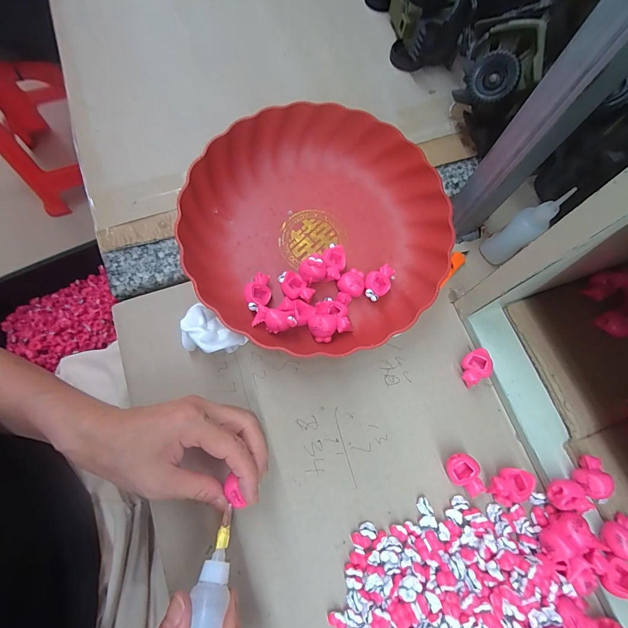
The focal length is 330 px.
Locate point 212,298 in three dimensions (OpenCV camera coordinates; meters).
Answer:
(-0.090, -0.013, 0.296)

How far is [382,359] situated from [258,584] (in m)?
0.211

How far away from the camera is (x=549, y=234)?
8.47 inches

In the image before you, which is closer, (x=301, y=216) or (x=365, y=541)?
(x=365, y=541)

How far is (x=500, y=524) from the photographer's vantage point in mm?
275

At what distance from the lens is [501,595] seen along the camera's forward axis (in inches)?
9.52

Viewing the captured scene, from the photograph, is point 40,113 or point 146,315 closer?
point 146,315

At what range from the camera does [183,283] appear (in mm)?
335

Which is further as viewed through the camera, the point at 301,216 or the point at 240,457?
the point at 301,216

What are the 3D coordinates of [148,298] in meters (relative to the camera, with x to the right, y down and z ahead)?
(-0.164, -0.016, 0.330)

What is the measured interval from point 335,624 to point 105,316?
2.989ft

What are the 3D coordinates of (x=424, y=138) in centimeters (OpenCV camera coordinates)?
(13.0, -20.7, 39.4)

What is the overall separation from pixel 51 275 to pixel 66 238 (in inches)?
11.89

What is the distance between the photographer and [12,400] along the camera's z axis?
0.834 ft

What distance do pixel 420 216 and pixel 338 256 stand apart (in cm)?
9.7

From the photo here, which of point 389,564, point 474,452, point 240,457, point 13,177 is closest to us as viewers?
point 240,457

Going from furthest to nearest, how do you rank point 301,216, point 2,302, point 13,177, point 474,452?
point 13,177
point 2,302
point 301,216
point 474,452

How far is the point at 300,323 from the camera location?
12.30 inches

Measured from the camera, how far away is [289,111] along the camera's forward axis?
33.3 cm

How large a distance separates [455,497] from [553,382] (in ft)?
0.445

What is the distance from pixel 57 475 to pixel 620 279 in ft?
1.907

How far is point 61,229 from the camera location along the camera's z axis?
116.1cm

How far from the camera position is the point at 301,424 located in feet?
0.989
